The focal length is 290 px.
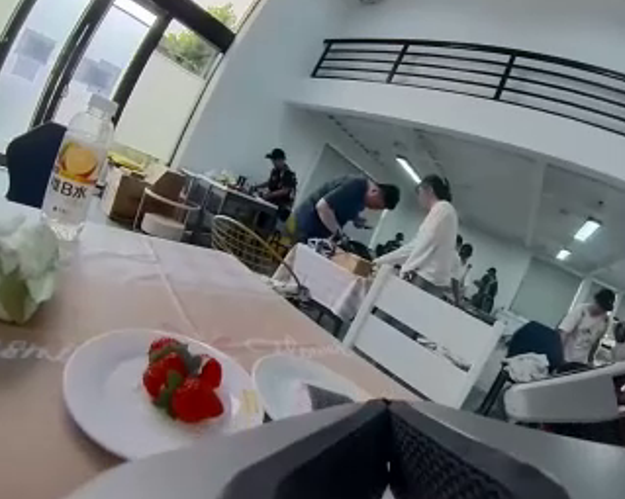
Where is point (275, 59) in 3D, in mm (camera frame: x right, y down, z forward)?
(-655, -2810, 4098)

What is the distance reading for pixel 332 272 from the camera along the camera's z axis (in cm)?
173.6

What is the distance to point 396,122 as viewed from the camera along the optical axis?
11.223 feet

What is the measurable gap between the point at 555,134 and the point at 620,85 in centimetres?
103.4

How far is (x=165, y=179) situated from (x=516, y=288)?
17.421 ft

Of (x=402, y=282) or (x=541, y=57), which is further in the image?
(x=541, y=57)

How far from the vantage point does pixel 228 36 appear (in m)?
3.768

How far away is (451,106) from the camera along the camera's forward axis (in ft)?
9.505

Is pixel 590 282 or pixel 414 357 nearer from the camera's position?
pixel 414 357

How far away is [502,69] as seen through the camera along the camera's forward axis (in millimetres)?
2670

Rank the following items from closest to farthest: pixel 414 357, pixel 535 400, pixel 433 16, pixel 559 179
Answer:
pixel 535 400
pixel 414 357
pixel 559 179
pixel 433 16

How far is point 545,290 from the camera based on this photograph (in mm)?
3880

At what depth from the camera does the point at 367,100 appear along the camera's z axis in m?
3.658

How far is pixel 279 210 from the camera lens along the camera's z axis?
12.482 feet

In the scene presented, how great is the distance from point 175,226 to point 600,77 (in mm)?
4782

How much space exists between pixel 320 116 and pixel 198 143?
2.116m

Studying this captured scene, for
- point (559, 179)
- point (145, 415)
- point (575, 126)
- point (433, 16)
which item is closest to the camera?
point (145, 415)

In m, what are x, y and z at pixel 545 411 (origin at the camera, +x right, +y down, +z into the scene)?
(0.138, 0.102, 0.130)

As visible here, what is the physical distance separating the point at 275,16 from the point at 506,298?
18.881 ft

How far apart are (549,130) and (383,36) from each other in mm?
2916

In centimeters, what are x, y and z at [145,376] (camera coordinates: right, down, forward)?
(-12.5, 9.0, 20.2)

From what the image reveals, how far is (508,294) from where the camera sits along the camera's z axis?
4209mm

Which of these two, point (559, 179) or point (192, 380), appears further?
point (559, 179)
